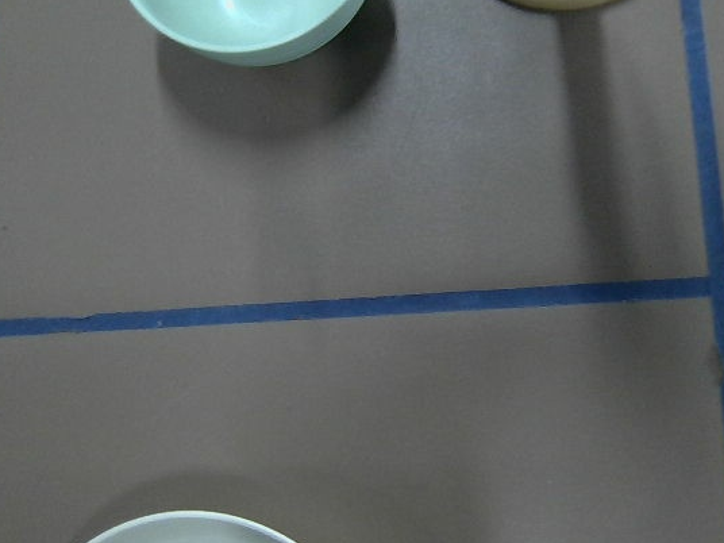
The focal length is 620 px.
The camera's distance to point (247, 420) comes out to 32.9 cm.
Relative to the camera, point (373, 327) sits at a depth of 32.4 cm.
Along the camera's viewing axis, point (346, 358) is 32.4 cm out.
